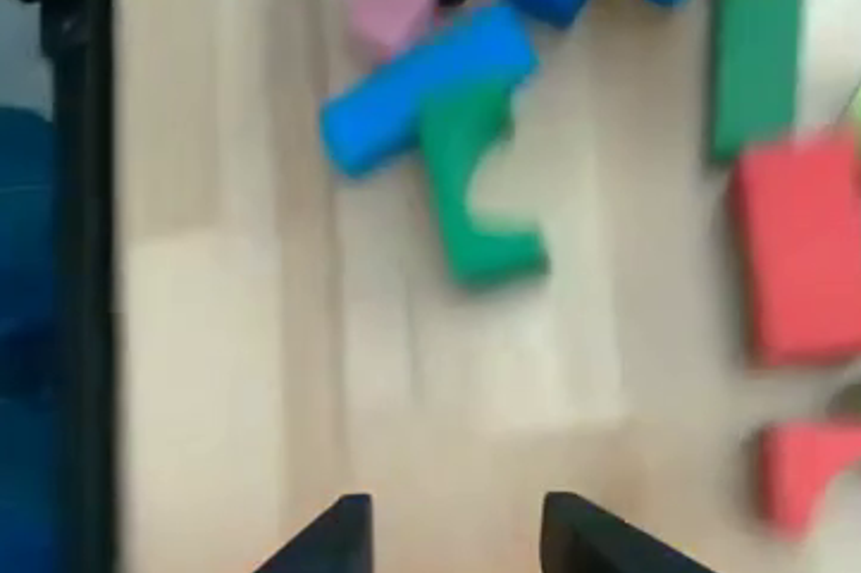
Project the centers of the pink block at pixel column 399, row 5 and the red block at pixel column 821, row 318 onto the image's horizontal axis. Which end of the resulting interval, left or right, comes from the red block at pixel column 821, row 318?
Right.

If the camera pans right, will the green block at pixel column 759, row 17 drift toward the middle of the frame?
Yes.

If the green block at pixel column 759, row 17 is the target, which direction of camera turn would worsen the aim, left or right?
Left.

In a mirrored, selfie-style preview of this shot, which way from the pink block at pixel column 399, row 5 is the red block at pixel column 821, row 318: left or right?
Left.

